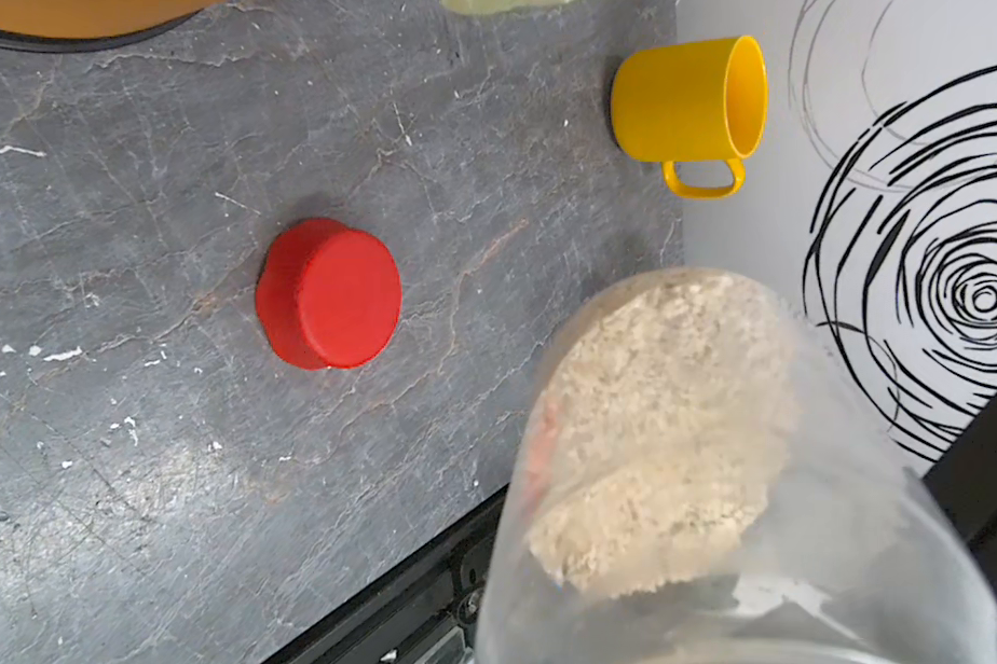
The red cap near (327, 299) width (centimeters)? Answer: 7.0
Which of the yellow cup near (687, 93) or the red cap near (327, 299) is the shorter distance from the camera? Answer: red cap
